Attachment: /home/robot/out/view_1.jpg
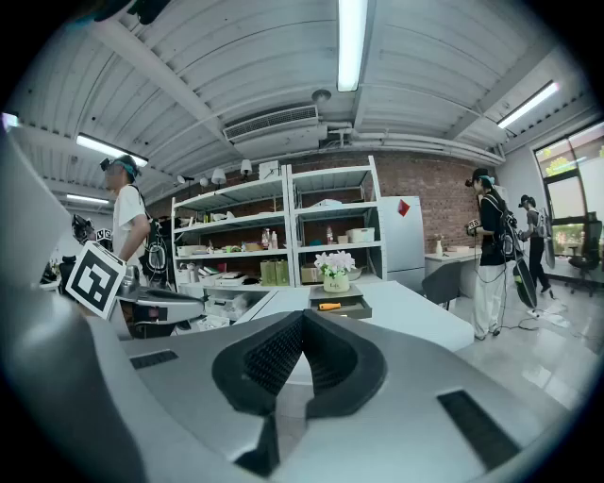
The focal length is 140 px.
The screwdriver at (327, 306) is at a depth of 1.8 feet.
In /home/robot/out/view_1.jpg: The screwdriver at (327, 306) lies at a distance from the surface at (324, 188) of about 5.9 feet.
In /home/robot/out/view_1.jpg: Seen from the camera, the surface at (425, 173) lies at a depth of 6.1 feet.
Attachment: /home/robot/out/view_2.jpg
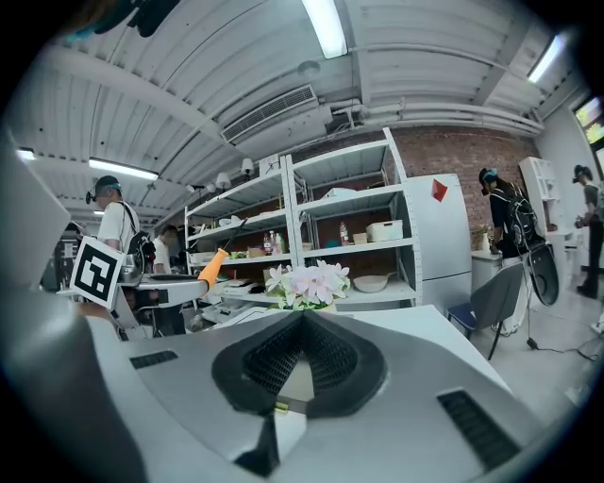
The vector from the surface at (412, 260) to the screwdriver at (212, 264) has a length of 4.3 feet.
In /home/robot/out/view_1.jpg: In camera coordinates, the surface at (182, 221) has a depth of 6.3 feet.
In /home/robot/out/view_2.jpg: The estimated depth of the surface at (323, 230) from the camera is 5.9 feet.
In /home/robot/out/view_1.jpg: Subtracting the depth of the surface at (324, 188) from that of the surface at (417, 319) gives -5.4 feet.
